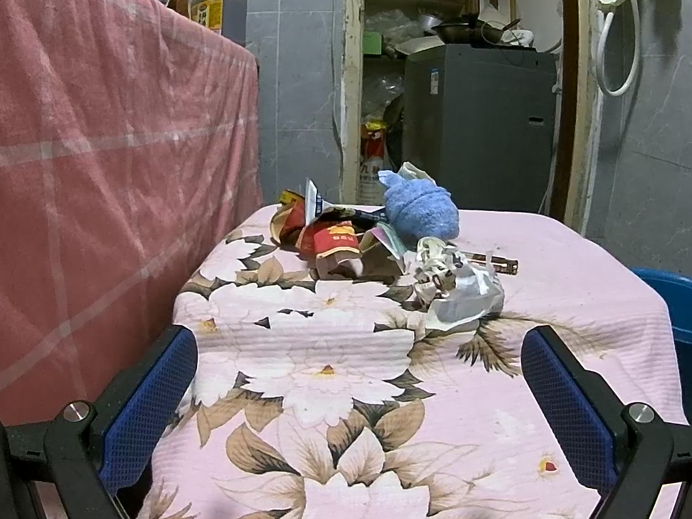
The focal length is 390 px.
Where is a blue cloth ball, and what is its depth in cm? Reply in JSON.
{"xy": [420, 206], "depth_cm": 38.8}
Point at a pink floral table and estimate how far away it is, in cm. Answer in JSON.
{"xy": [354, 424], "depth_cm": 18.7}
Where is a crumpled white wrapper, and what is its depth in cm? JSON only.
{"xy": [458, 288], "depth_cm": 25.3}
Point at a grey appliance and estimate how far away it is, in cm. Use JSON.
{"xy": [480, 121], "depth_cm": 132.2}
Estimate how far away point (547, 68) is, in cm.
129.7
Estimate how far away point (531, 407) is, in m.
0.192
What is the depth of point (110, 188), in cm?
22.9
